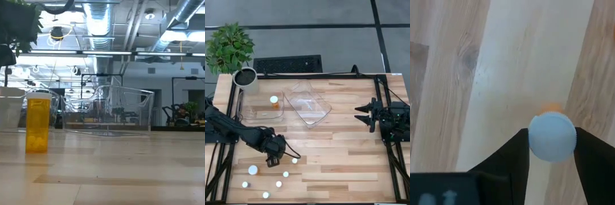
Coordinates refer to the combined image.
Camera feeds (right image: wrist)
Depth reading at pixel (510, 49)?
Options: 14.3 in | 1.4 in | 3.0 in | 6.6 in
6.6 in

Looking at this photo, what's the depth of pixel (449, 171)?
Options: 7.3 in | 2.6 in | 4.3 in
7.3 in

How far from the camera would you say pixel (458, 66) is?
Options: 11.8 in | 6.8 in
6.8 in

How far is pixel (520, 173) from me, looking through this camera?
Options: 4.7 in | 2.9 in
2.9 in

